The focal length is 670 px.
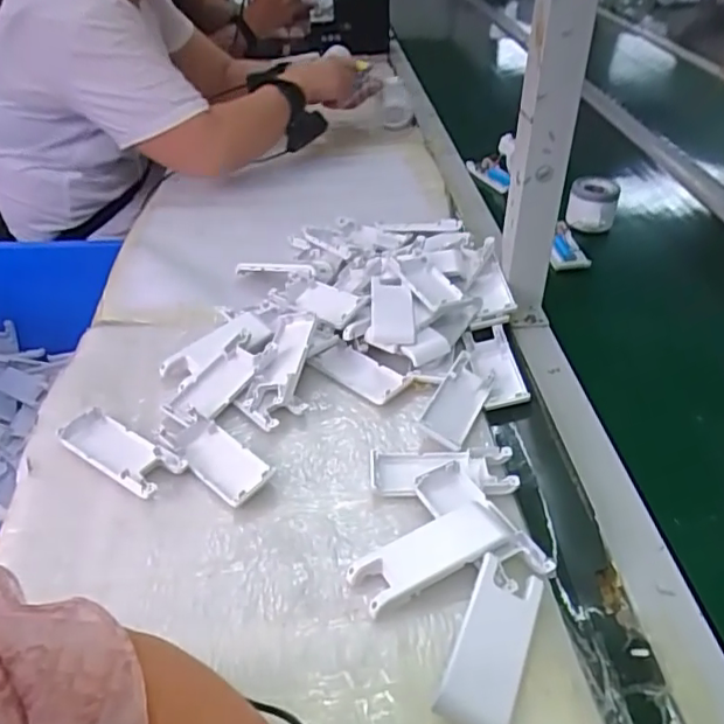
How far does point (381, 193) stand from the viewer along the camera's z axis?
91.8cm

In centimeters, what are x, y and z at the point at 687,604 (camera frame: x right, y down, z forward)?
(20.5, 15.3, 41.9)

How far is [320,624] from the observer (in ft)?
1.298

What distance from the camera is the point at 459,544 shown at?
0.420 m

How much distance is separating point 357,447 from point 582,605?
0.631ft

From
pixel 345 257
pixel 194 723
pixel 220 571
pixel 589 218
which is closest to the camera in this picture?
pixel 194 723

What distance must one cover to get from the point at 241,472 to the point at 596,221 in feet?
1.878

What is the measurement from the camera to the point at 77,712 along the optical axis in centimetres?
23.7

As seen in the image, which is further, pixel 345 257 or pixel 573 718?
pixel 345 257

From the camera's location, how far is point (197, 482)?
1.596 feet

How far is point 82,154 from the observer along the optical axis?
0.982 metres

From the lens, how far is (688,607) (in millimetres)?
418

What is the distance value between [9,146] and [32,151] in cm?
5.2

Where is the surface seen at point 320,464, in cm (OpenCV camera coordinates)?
(-3.1, 7.7, 49.9)

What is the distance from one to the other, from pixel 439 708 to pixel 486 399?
0.266 metres

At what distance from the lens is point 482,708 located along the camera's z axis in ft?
1.125

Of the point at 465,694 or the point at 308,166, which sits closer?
the point at 465,694

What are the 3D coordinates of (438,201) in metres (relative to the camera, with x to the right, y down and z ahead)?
(0.104, -0.218, 0.904)

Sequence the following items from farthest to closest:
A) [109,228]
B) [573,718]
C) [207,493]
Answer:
[109,228] → [207,493] → [573,718]

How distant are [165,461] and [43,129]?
72.8 cm

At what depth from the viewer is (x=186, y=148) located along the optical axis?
1033 millimetres

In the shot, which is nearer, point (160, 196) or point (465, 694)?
point (465, 694)

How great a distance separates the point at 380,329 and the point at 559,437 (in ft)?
0.580
